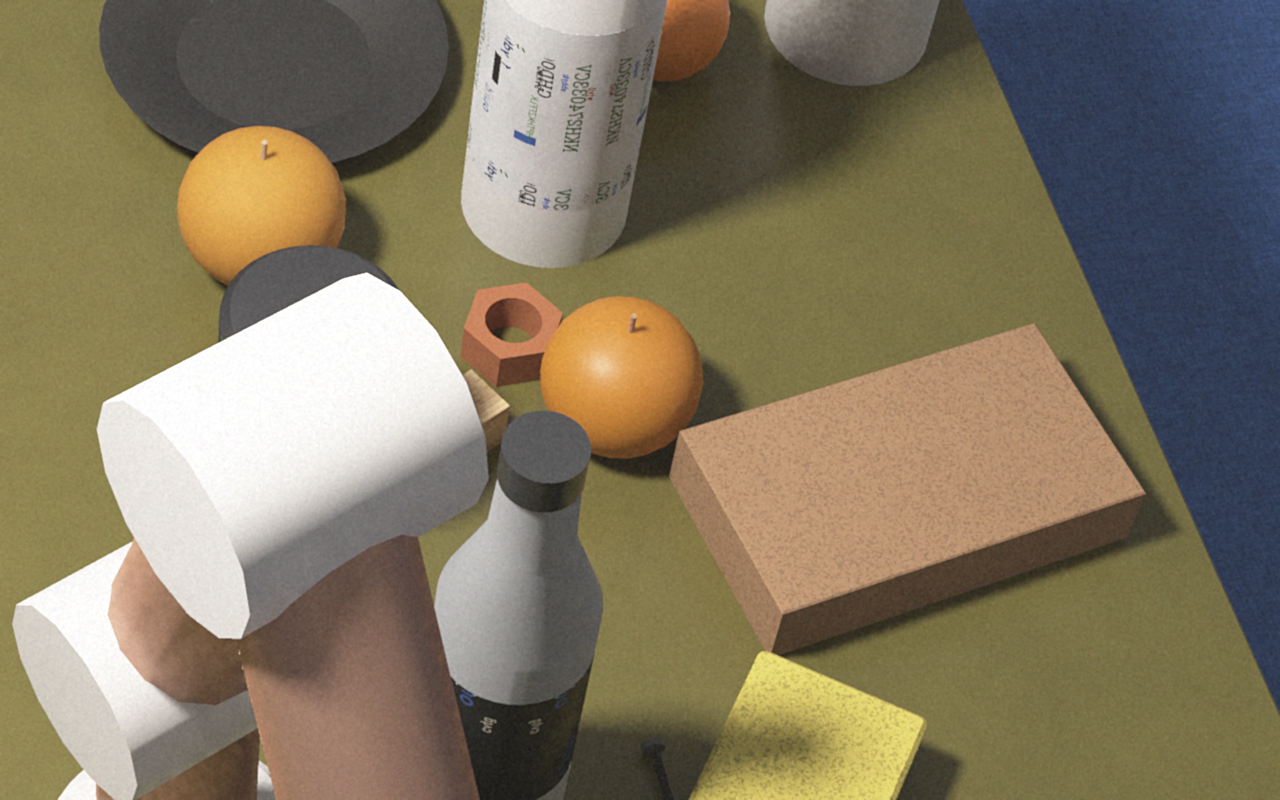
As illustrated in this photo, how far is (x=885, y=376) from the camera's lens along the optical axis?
129.4 centimetres

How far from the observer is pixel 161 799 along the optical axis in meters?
1.034

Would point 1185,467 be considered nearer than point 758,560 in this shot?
No

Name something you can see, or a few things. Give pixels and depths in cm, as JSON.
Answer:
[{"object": "box", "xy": [903, 487], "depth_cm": 125.9}, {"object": "nut", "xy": [508, 313], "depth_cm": 132.1}]

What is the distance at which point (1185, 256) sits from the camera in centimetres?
237.7

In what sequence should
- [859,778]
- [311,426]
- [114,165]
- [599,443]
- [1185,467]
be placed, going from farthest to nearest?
[1185,467] → [114,165] → [599,443] → [859,778] → [311,426]

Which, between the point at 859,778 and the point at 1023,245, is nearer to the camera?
the point at 859,778

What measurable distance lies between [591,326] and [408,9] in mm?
238

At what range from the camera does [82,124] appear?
136.8 centimetres

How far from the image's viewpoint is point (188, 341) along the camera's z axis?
1.302 m

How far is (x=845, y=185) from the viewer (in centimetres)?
140.4

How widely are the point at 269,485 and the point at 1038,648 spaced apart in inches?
21.10

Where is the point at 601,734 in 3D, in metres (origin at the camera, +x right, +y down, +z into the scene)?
(-0.015, 0.134, 1.210)

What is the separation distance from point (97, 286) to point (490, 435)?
0.188 metres

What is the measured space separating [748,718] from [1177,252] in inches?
50.33

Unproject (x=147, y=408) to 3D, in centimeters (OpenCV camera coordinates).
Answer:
(-13.2, 0.2, 80.8)

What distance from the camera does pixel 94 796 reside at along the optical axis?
1125 millimetres

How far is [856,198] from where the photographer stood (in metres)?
1.400
